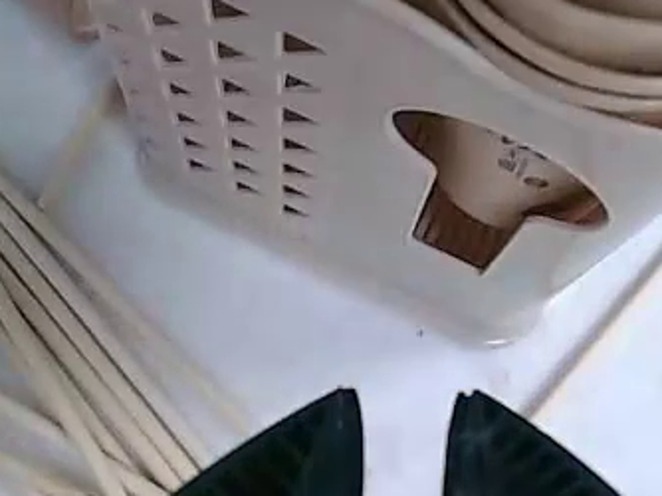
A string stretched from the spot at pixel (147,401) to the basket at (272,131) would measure 0.106 m.
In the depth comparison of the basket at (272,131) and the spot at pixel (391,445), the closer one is the basket at (272,131).
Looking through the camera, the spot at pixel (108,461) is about 0.270 m away.
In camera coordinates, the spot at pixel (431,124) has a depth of 0.193 m.
